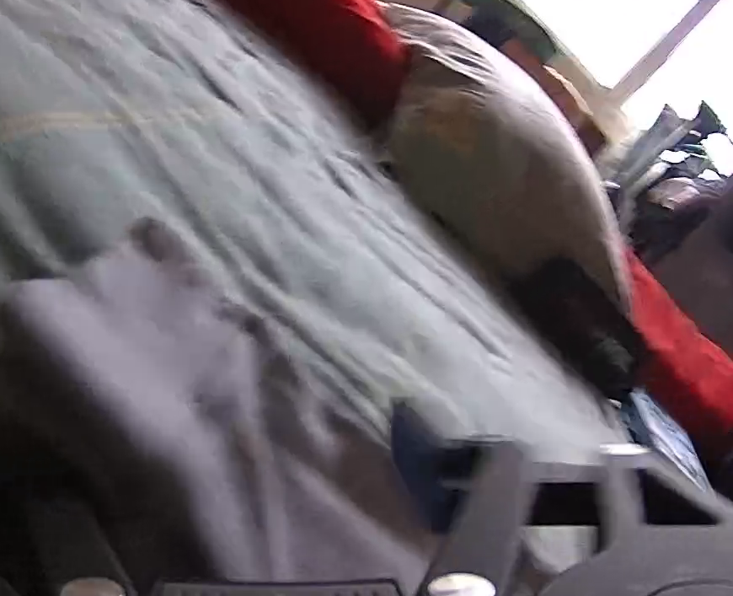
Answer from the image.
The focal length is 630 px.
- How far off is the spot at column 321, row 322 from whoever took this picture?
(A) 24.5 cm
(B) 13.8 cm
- (A) 24.5 cm
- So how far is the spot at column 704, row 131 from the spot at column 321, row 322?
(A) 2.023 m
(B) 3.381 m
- (A) 2.023 m
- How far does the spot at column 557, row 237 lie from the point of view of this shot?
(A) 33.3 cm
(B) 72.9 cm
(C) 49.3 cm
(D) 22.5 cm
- (B) 72.9 cm
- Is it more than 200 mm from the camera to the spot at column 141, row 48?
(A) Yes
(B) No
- (A) Yes
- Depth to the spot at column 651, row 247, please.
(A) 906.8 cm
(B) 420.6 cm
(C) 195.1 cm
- (C) 195.1 cm
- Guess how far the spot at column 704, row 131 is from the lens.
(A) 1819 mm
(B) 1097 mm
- (A) 1819 mm
